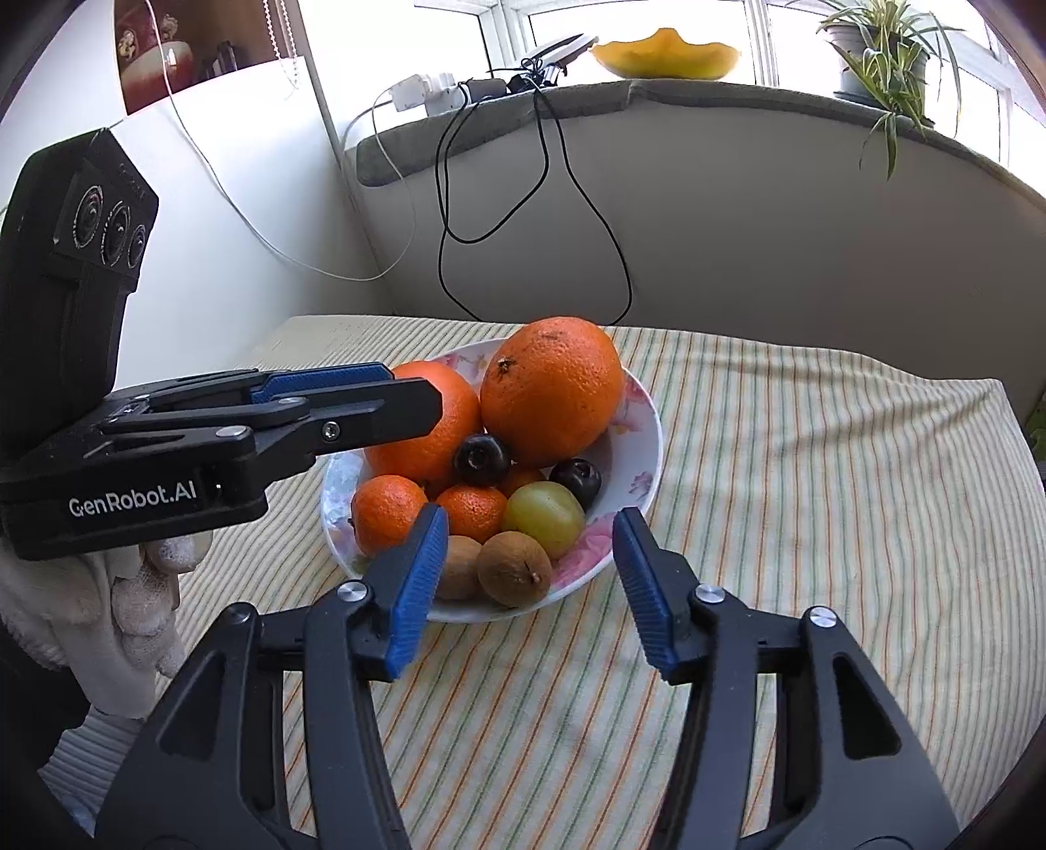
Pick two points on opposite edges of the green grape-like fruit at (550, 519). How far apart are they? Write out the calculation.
True size ≈ 3.1 cm
Opposite edges: (511, 494), (579, 538)
Size in the image = √((579 - 511)² + (538 - 494)²) = 81 px
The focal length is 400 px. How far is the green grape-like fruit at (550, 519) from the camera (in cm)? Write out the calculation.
Distance = focal length × true size / size in the image = 400 × 3.1 / 81 = 15.3 cm
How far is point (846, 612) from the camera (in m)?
0.118
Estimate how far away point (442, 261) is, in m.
0.565
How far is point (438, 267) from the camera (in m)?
0.576
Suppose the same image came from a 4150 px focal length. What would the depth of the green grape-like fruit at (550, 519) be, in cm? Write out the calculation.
Distance = focal length × true size / size in the image = 4150 × 3.1 / 81 = 158.8 cm
